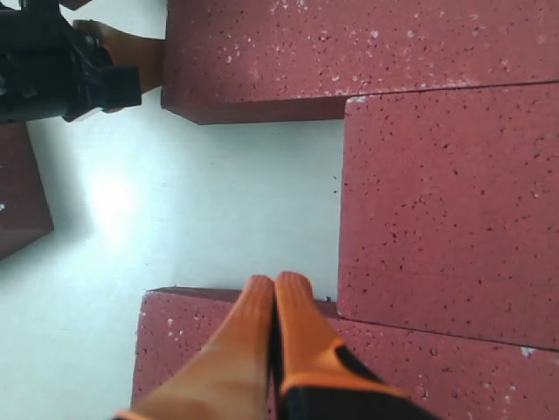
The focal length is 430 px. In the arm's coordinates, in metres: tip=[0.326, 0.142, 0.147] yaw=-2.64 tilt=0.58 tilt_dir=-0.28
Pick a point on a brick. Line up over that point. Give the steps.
Brick: pixel (460, 378)
Spot straight below the gripper: (363, 262)
Offset right in the image ≈ 0.045 m
Offset up in the image ≈ -0.049 m
Image right, in the arm's axes = (cos(yaw), sin(yaw)) = (cos(-2.64), sin(-2.64)) = (-0.877, -0.481)
Image up, in the arm's axes = (-sin(yaw), cos(yaw)) = (0.481, -0.877)
Move = offset right × image right + offset up × image up = 0.045 × (-0.877, -0.481) + (-0.049) × (0.481, -0.877) = (-0.063, 0.021) m
Goal = tip + move = (0.326, 0.142) + (-0.063, 0.021) = (0.263, 0.163) m
Distance to move = √((-0.063)² + 0.021²) = 0.066 m
Lined up before moving (within 0.02 m)? 0.066 ≥ 0.02, so no
